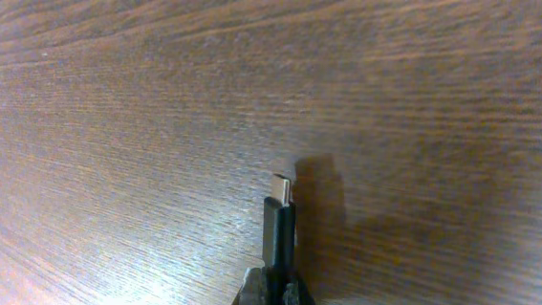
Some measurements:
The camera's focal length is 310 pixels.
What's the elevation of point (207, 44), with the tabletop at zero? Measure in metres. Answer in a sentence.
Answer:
Its height is 0.000m.
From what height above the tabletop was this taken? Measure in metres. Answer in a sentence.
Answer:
It's 0.075m up.
